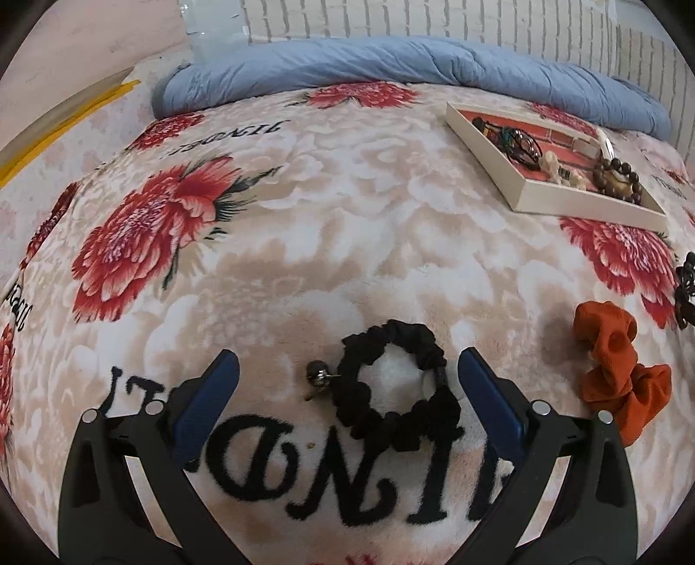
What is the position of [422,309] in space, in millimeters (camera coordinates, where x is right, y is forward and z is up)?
(43, 149, -19)

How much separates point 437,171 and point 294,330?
0.201 metres

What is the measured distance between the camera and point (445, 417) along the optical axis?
4.08 inches

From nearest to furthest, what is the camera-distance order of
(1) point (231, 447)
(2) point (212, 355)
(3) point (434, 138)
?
1. (1) point (231, 447)
2. (2) point (212, 355)
3. (3) point (434, 138)

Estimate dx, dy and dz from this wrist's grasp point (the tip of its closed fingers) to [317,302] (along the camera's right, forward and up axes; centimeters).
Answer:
(-1.8, 2.9, 2.0)

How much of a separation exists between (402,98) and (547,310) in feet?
1.655

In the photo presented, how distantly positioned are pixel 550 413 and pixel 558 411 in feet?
0.245

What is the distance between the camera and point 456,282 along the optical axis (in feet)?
0.520

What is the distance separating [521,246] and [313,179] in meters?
0.197

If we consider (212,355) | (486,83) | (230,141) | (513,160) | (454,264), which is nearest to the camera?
(212,355)

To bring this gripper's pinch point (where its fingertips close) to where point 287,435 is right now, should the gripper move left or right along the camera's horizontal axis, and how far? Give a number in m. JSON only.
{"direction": "left", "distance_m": 0.029}

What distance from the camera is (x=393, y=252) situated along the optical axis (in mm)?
177

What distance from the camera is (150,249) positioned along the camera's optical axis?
206 millimetres

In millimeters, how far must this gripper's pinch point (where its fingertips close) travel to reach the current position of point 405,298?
47

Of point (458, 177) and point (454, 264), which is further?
point (458, 177)

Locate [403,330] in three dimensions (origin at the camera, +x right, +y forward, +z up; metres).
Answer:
(0.027, 0.127, -0.026)

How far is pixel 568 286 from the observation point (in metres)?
0.151

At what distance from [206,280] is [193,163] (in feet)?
0.854

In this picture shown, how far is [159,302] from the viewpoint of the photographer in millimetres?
168

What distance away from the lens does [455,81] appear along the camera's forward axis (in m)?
0.550

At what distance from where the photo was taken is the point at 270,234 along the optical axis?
0.200 meters

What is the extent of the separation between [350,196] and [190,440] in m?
0.209

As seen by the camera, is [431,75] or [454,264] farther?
[431,75]

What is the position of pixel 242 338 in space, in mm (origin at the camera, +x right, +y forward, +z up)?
(-61, 145, -36)

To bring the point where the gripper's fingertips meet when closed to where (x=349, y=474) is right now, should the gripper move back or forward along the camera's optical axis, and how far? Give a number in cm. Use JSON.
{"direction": "back", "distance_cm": 3.2}

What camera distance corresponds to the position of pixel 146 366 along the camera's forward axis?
136mm

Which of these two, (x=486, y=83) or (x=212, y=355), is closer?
(x=212, y=355)
